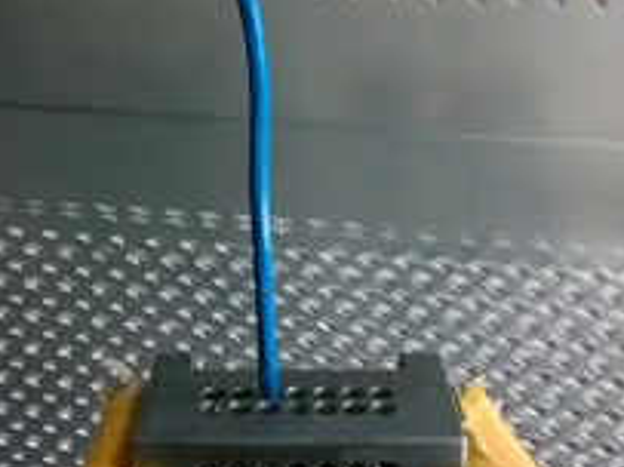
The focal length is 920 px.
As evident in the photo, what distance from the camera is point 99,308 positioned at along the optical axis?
0.528 meters

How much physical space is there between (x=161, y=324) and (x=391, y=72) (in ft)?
0.625

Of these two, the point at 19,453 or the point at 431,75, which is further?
the point at 19,453

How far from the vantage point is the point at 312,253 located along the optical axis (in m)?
0.511

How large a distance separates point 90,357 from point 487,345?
228mm

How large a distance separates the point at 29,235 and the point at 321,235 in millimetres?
167

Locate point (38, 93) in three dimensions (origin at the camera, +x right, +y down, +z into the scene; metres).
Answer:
(-0.149, -0.076, 0.506)

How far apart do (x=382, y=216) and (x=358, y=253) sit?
2.4cm

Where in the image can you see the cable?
(262,127)

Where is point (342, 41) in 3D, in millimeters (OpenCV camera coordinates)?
(16, -99, 486)

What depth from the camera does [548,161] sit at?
0.489 m

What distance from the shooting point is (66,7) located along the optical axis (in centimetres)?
49.6

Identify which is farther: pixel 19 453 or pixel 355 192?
pixel 19 453

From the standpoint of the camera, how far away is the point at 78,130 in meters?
0.508

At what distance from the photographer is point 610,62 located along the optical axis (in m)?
0.476

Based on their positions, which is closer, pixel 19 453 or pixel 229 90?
pixel 229 90

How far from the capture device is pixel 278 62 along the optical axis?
491 millimetres

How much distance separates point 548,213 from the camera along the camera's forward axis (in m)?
0.494
